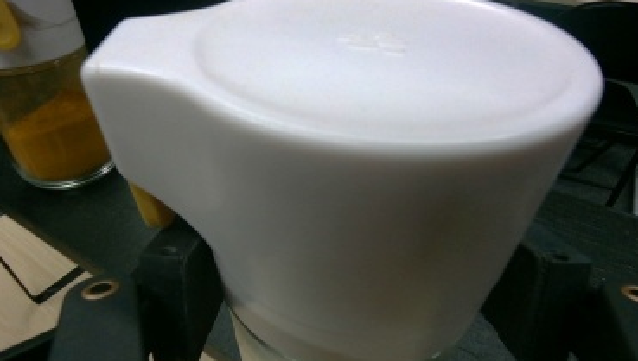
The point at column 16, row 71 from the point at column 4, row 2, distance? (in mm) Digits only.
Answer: 36
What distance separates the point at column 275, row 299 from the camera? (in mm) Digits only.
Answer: 66
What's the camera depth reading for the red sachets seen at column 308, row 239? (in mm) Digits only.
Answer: No red sachets visible
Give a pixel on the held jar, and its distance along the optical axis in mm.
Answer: column 350, row 171, 44 millimetres
